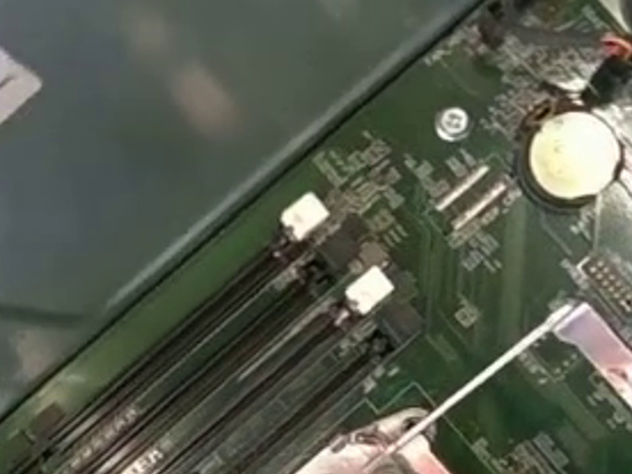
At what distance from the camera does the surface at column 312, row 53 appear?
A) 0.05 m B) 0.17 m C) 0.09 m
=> B
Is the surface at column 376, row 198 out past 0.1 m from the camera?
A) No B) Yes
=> B
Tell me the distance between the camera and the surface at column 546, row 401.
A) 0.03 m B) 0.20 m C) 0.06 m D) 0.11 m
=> B
